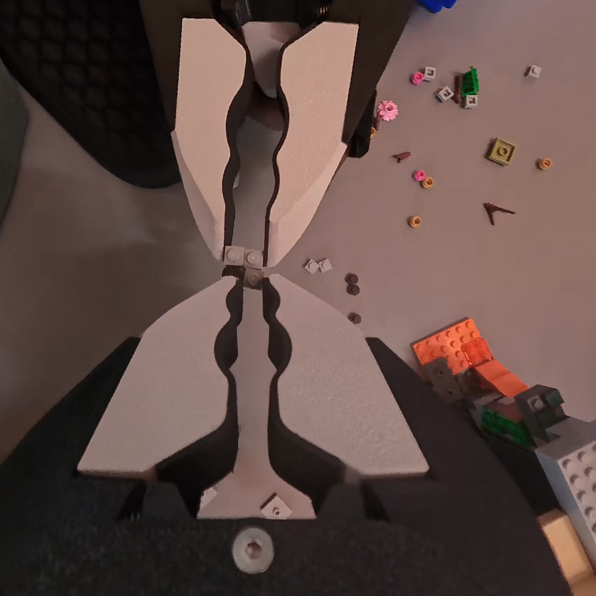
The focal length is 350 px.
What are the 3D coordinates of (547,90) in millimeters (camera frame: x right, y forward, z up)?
(183, 297, 156)

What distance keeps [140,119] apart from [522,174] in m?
0.282

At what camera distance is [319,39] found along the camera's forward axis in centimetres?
13.3

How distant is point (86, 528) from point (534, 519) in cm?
7.2

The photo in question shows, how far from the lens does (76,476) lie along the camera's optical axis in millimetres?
57

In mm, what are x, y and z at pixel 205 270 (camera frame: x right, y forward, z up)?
(-71, 251, 20)

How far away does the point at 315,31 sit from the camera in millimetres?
132

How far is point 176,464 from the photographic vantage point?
0.062 metres

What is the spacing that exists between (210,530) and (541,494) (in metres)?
0.255

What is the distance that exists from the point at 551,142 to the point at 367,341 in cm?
29.0

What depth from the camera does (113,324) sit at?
0.782 feet

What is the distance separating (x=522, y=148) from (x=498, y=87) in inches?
1.96

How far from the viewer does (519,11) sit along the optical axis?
0.970 ft

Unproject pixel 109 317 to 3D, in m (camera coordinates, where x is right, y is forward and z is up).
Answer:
(-0.139, 0.238, -0.014)

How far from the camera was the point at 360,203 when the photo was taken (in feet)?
0.889

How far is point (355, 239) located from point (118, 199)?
6.97 inches

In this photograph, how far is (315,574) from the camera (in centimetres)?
4.7

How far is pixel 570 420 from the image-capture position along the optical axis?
0.668 feet
